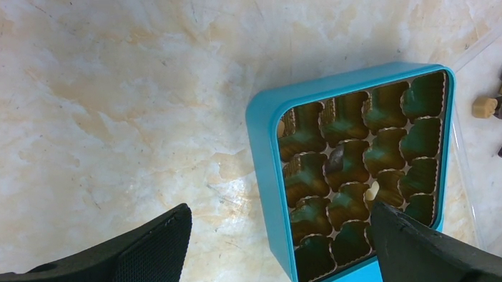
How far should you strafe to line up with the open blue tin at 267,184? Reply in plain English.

The side offset from the fingertips to the open blue tin at 267,184 works out to 0.012 m to the left.

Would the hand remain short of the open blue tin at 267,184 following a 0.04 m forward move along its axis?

Yes

